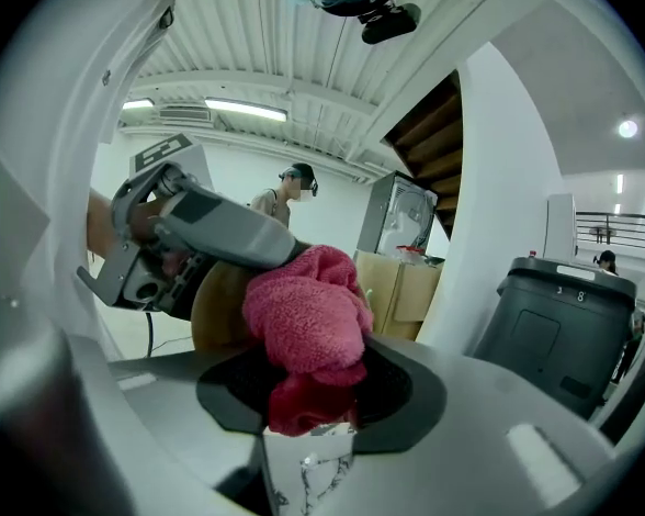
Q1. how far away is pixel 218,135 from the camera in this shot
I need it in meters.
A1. Approx. 2.46 m.

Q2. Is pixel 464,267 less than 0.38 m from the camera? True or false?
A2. False.

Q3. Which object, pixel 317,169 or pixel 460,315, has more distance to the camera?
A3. Pixel 317,169.

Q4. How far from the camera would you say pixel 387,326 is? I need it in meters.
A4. Approx. 0.73 m.

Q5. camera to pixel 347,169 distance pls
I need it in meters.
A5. Approx. 3.01 m.

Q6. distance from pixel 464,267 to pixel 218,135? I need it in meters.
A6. Approx. 4.04 m.

